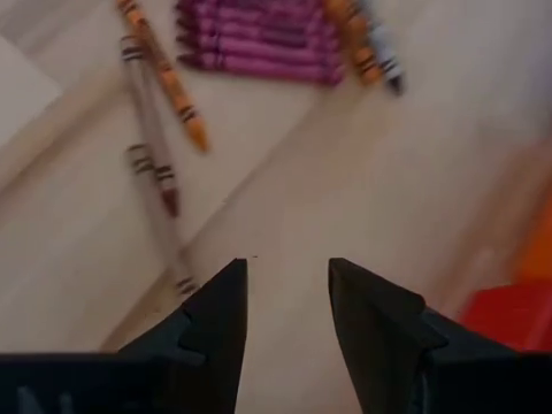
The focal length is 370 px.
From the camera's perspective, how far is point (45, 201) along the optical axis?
0.17 m

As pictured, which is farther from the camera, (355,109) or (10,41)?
(355,109)

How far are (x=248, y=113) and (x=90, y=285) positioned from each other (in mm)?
118

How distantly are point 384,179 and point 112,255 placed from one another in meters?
0.16

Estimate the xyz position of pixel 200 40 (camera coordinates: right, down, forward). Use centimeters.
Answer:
(-4.0, -8.7, 19.3)

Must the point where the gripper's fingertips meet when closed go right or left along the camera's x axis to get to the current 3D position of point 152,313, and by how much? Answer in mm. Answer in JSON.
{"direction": "left", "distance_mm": 64}

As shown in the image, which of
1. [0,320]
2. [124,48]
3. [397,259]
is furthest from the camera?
[397,259]

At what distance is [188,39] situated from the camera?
0.632ft

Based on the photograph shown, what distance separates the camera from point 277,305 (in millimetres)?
197

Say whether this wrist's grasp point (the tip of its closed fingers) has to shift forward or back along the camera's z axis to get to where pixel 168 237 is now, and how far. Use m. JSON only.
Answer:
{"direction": "forward", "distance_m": 0.073}

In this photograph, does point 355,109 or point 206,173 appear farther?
point 355,109

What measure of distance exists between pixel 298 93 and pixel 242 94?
33 millimetres

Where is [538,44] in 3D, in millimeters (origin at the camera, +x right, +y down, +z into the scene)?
(194, -120, 284)

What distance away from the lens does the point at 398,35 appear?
0.24 m

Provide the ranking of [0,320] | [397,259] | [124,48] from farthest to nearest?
[397,259]
[124,48]
[0,320]

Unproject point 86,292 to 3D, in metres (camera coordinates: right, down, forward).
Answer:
(-0.088, 0.040, 0.168)

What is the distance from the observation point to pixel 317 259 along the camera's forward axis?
8.16 inches

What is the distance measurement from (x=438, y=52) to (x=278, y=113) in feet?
0.41

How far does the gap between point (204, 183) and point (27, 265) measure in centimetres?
8.9

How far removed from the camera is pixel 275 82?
8.29 inches

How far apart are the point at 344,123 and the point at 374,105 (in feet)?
0.08

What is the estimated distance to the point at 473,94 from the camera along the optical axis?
0.26 meters

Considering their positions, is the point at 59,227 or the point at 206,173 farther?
the point at 206,173

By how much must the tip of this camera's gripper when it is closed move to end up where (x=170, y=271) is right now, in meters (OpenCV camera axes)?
(-0.057, 0.012, 0.071)

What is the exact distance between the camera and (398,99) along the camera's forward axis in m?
0.24

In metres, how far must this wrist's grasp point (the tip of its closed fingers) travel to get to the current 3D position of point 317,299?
0.10

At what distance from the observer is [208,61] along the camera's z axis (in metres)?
0.19
